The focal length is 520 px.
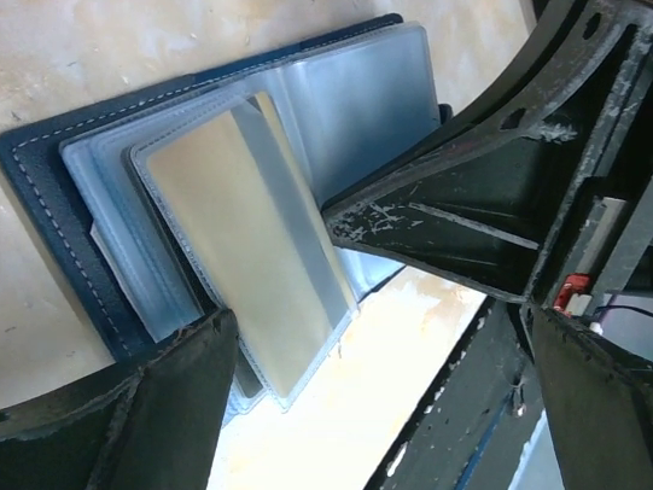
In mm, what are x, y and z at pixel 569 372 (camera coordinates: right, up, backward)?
(56, -29, -114)

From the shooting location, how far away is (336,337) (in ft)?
0.642

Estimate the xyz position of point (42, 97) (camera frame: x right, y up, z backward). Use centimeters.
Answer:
(-7.0, 3.7, -13.8)

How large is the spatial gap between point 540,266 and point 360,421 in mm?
110

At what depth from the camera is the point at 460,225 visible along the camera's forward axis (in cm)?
18.4

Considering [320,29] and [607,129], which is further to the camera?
[320,29]

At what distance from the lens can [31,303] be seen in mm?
139

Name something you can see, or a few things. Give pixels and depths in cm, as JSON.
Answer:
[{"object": "credit cards", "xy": [238, 235], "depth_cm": 15.9}]

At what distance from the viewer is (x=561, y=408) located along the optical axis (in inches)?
4.63

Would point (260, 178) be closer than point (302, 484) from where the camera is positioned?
Yes

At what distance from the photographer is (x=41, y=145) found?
0.135 meters

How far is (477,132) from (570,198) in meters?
0.036

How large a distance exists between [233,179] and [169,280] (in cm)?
3.4

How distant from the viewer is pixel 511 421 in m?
0.324

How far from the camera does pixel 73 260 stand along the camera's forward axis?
14.1cm

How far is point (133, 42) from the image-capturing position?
153mm

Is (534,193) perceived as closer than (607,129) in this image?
No

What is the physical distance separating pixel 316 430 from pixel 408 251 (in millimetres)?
84
